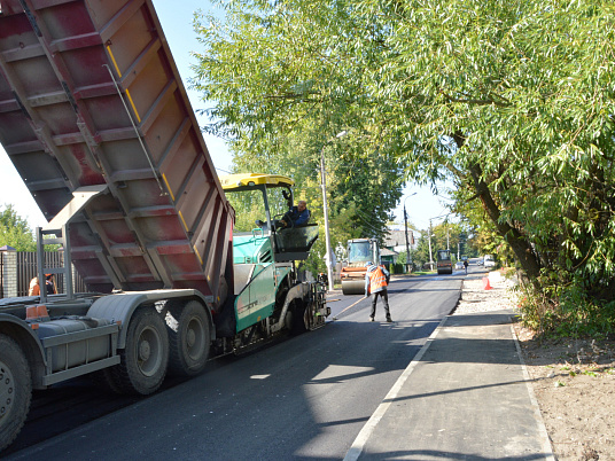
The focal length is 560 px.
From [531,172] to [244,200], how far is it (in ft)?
18.0

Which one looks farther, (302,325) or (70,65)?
(302,325)

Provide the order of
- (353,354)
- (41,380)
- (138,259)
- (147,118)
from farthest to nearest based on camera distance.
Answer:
(353,354) > (138,259) > (147,118) > (41,380)

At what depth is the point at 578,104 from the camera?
598 centimetres

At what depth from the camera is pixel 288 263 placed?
37.7ft

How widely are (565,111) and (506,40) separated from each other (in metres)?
1.44

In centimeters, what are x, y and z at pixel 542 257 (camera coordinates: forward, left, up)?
(1074, -445, -51)

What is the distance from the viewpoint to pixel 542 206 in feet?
24.6

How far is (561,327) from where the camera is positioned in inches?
382

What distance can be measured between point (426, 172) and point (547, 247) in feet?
12.1

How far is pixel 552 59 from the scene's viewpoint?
6517mm

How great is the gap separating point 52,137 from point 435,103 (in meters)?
5.03

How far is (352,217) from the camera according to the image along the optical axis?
41.2m

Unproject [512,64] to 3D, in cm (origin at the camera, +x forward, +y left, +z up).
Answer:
(709, -257, 208)

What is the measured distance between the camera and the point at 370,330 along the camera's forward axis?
12.6 m

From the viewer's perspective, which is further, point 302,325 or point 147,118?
point 302,325

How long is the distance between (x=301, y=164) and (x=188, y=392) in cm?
3025

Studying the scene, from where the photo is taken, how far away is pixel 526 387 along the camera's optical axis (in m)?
6.84

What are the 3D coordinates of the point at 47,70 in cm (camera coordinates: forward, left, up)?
(608, 287, 177)

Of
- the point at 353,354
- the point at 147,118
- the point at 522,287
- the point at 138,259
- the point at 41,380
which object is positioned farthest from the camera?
the point at 522,287

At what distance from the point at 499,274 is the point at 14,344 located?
2686 centimetres

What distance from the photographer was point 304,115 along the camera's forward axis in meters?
11.4

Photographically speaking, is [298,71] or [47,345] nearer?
[47,345]
